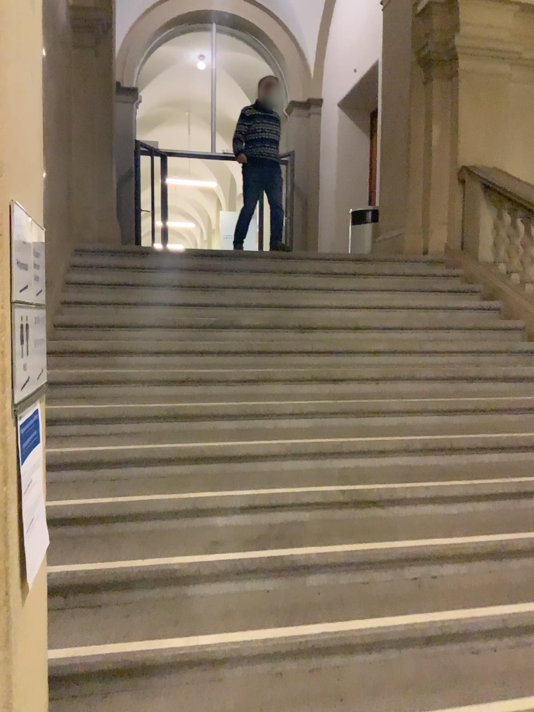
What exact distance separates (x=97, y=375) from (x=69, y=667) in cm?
178

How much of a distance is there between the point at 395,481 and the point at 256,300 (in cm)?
205

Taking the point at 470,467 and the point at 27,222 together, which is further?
the point at 470,467

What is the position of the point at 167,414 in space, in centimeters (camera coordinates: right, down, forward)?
(-55, 37, 326)

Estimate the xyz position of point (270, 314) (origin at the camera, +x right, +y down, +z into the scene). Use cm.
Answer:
(3, -25, 438)

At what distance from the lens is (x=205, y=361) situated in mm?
3717

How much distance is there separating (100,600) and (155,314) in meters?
2.28

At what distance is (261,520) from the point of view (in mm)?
2637

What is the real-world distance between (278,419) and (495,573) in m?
1.34

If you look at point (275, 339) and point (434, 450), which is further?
point (275, 339)

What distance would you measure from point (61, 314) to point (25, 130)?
293 centimetres

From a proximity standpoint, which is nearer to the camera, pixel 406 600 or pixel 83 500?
pixel 406 600

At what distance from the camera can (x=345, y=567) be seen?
2484mm

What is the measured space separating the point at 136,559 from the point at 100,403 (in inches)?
45.4

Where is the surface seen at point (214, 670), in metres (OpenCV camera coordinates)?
(-0.18, 1.12, 2.06)

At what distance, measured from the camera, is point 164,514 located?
2609mm

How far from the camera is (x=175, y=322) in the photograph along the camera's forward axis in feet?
13.4

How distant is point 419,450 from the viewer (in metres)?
3.19

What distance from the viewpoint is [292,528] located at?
261cm

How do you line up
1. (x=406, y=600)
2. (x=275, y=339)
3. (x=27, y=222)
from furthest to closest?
(x=275, y=339)
(x=406, y=600)
(x=27, y=222)

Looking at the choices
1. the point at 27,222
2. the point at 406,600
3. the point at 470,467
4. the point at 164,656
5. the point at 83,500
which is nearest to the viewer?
the point at 27,222

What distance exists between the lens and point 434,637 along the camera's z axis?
221 centimetres

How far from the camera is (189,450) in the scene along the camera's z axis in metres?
3.01
